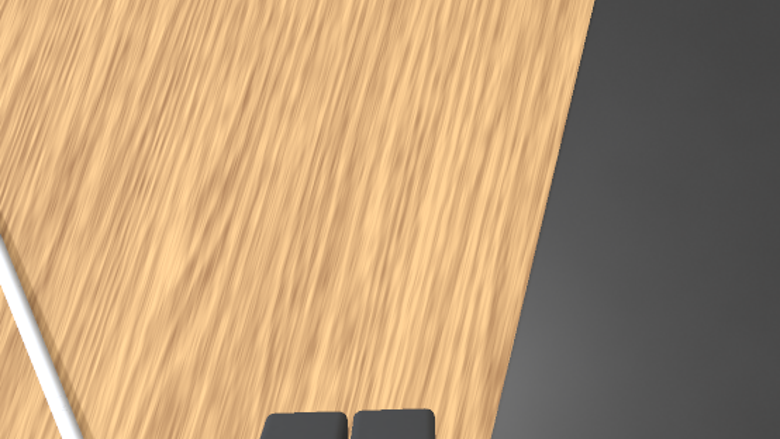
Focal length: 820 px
From the end effector fingertips to the surface at (472, 377) it is 109 millimeters.
The forward distance from the fingertips along the gripper's axis to the surface at (644, 297) is 102 millimeters.
To be in line with the surface at (644, 297), the fingertips should slide 61 millimeters right.
